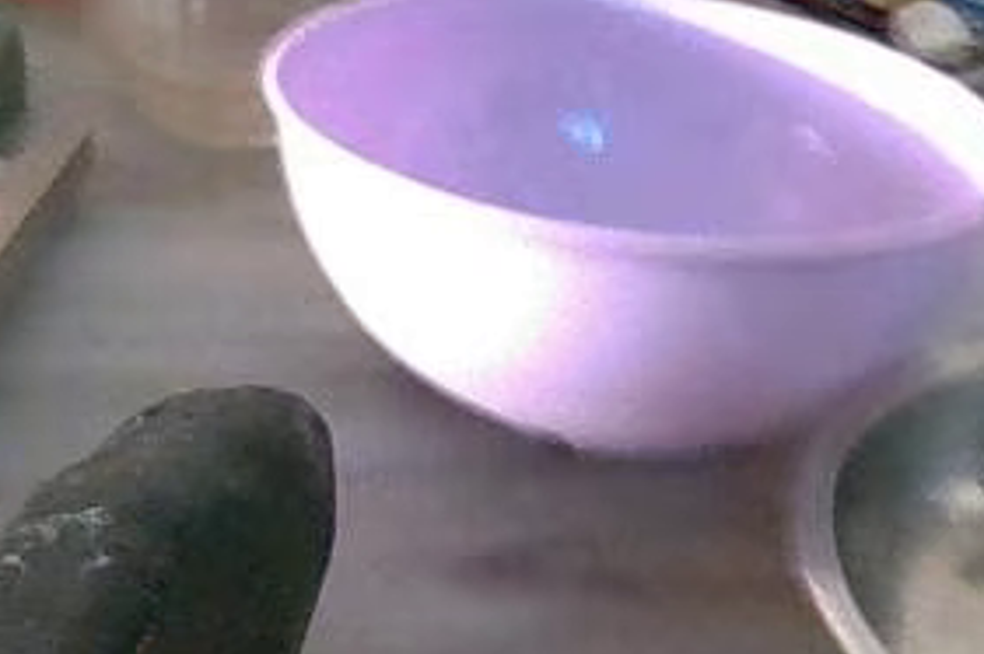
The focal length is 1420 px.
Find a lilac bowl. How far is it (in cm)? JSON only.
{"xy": [632, 201], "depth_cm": 31.0}
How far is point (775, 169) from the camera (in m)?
0.31
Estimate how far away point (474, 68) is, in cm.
30.6
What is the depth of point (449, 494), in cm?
25.3
